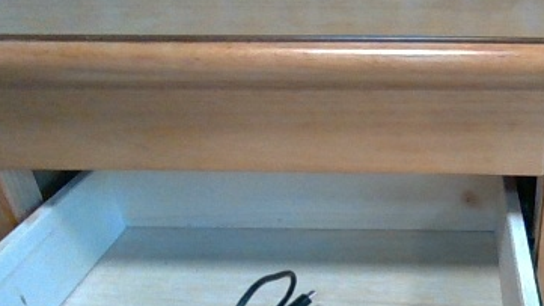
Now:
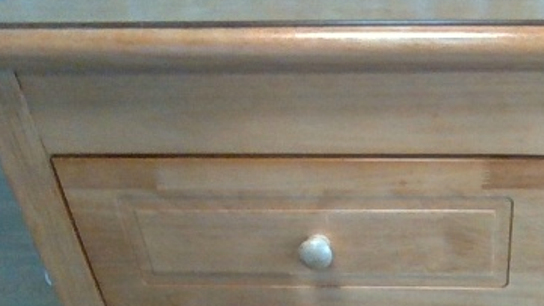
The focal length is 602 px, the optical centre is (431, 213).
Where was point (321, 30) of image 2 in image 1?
[277, 46]
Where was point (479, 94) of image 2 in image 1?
[444, 112]
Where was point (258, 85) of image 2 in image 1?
[213, 100]
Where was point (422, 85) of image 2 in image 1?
[384, 102]
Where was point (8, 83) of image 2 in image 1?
out of view
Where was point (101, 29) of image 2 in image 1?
[46, 41]
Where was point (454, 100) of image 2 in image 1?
[418, 118]
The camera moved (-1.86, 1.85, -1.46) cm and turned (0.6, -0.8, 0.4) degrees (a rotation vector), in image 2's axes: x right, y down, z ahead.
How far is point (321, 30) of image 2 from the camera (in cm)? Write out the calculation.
Match in image 1: (277, 46)
Lens distortion: small
With the camera's turn undone = (277, 46) rotated by (-0.6, 0.8, -0.4) degrees = (285, 54)
Shift in x = 285 - 321 = -36 px
Pixels from centre = 285 - 431 = -146 px
Depth = (focal length · move right - pixels from centre · move ahead) / shift = (602 · (-1.86) - (-146) · (-1.46)) / (-36) = (-1119.72 - 213.16) / (-36) = -1332.88 / (-36) = 37.0 cm
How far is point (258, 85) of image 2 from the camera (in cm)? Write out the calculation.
Match in image 1: (213, 100)
Lens distortion: small
With the camera's turn undone = (213, 100) rotated by (-0.6, 0.8, -0.4) degrees = (222, 109)
Shift in x = 222 - 258 = -36 px
Pixels from centre = 222 - 431 = -209 px
Depth = (focal length · move right - pixels from centre · move ahead) / shift = (602 · (-1.86) - (-209) · (-1.46)) / (-36) = (-1119.72 - 305.14) / (-36) = -1424.86 / (-36) = 39.6 cm
